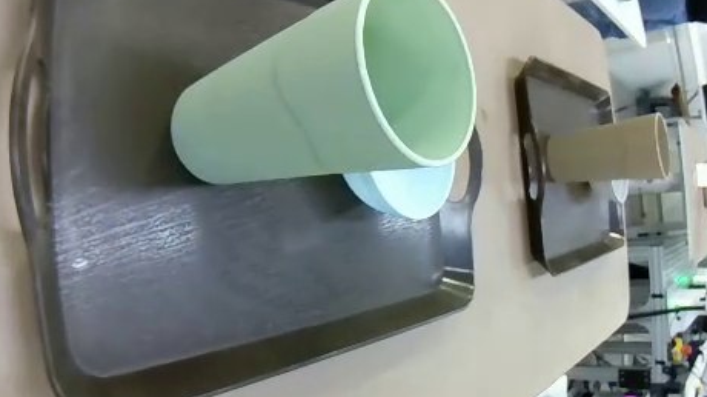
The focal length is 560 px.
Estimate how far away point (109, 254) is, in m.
0.273
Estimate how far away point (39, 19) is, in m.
0.222
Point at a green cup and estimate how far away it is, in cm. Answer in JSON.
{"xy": [325, 90], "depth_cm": 21.5}
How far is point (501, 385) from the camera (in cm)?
62.6
